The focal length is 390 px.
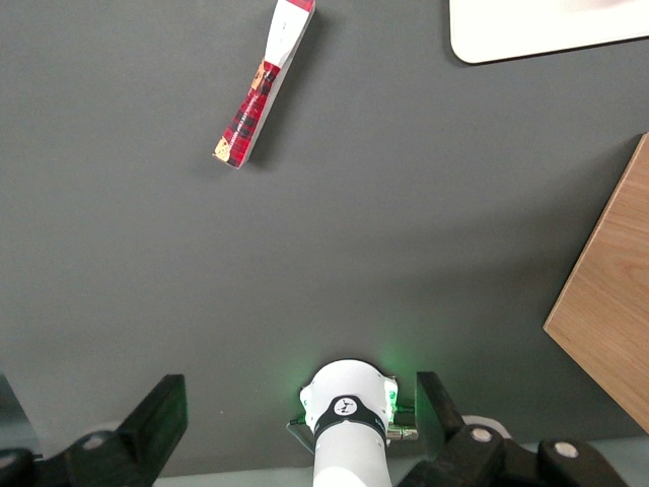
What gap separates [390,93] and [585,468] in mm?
562

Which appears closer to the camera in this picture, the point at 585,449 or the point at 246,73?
the point at 585,449

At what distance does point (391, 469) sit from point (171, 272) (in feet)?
1.980

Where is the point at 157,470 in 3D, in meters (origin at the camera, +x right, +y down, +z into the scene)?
(-0.053, 0.069, 0.123)

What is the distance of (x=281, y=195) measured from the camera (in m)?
0.633

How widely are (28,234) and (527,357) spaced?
3.001 ft

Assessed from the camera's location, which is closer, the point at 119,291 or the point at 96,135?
the point at 96,135

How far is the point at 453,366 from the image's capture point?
73.8 centimetres

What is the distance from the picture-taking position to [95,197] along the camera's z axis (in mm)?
642

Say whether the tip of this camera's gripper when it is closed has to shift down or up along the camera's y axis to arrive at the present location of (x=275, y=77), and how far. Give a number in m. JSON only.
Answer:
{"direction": "up", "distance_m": 0.280}

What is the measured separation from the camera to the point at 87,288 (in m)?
0.703

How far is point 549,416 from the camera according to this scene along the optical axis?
30.40 inches

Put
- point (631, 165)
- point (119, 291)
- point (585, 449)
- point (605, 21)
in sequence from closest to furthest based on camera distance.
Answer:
point (585, 449) < point (605, 21) < point (631, 165) < point (119, 291)

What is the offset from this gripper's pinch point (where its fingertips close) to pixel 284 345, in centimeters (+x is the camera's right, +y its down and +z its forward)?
(-6.8, 12.8, 56.9)

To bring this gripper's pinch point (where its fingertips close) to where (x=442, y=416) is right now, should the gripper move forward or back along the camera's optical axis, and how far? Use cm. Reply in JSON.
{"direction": "back", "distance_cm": 4.9}

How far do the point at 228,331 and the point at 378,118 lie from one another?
45.5 centimetres

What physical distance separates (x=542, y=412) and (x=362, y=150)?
2.041 ft

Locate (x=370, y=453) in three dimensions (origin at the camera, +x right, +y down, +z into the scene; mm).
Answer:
(64, 300, 576)

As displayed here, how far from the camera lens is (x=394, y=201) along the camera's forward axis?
24.86 inches

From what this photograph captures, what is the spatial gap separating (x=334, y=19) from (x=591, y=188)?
46.9 centimetres

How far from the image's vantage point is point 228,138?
1.789 feet

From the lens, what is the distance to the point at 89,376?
30.41 inches

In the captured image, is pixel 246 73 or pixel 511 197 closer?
pixel 246 73

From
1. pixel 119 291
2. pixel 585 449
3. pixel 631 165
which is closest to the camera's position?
pixel 585 449

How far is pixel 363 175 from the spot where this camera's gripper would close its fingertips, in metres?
0.490

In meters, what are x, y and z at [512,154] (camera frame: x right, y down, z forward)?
(0.284, -0.144, 0.601)

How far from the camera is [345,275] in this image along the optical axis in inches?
26.73
